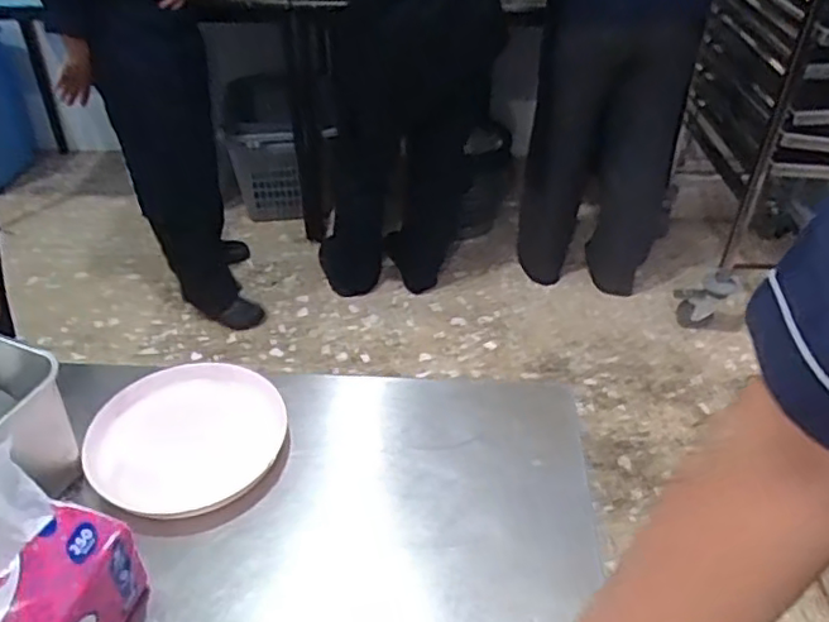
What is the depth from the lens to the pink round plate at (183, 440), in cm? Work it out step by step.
Edges: (83, 440), (285, 440)
Actual span across the view ≈ 19.2 cm
Span in the image = 285 − 83 = 202 px
Focal length ≈ 720 px
Depth = focal length × actual span / span in the image = 720 × 19.2 / 202 = 68.4 cm
